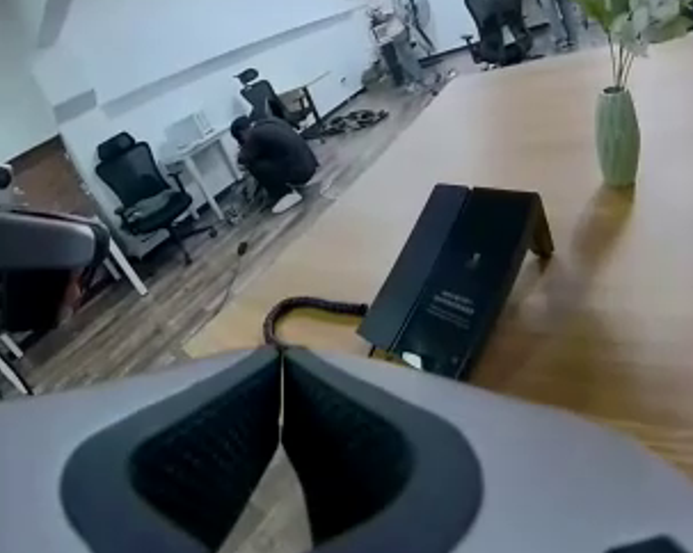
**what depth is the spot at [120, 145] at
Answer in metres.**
It's 2.35m away.

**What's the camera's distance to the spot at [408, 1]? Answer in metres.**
It's 3.72m away.

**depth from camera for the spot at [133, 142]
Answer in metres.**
Roughly 2.42m from the viewpoint.

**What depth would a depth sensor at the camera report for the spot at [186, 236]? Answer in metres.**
Close to 2.86m.

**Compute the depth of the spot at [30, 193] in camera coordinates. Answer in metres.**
Depth: 1.99m.

